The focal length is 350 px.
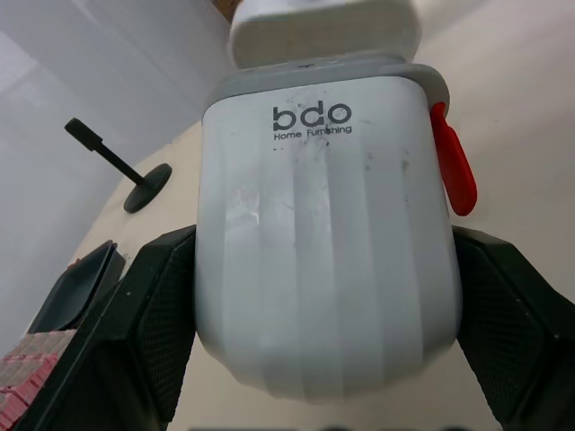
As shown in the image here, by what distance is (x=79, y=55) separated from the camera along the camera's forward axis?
78.4 cm

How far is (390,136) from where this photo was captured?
0.253ft

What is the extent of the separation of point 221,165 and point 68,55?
0.899m

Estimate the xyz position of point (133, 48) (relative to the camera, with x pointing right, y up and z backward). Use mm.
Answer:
(-403, 433, -904)

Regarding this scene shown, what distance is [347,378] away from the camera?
6.6cm

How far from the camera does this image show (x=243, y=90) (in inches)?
3.54

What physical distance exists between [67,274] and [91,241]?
0.393ft

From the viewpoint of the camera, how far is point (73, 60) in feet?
2.530

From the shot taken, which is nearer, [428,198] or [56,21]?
[428,198]

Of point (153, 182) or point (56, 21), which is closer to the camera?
point (153, 182)

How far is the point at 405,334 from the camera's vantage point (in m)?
0.065

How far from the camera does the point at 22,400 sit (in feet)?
0.862

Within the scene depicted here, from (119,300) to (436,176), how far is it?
69 millimetres

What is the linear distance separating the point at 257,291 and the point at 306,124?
1.52 inches

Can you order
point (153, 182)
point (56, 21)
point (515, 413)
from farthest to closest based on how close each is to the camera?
1. point (56, 21)
2. point (153, 182)
3. point (515, 413)

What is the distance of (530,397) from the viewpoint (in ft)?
0.199

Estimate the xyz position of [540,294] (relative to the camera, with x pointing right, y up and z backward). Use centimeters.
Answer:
(4.4, -1.4, -6.1)

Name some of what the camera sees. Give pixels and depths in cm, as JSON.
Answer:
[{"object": "red latch", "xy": [449, 170], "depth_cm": 9.8}]
